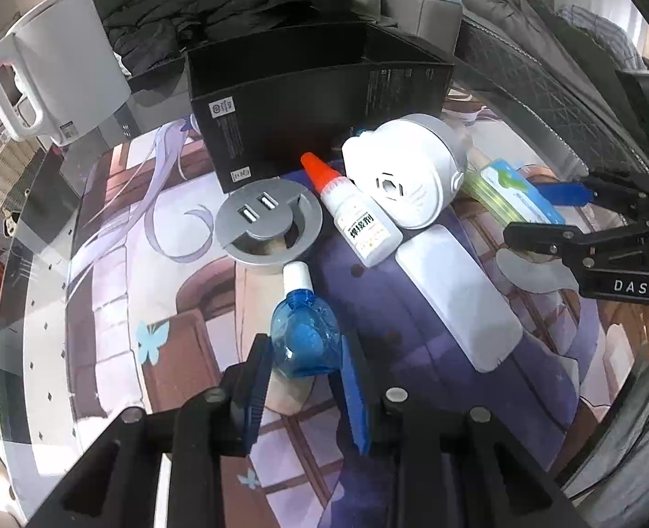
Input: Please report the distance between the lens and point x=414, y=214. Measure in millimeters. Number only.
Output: 138
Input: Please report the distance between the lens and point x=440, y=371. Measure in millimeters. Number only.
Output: 123
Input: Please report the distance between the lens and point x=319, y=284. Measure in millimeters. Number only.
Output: 144
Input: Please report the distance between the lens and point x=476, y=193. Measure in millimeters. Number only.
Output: 178
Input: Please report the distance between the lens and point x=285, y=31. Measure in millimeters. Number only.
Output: 178
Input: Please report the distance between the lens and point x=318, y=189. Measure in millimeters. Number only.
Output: 159
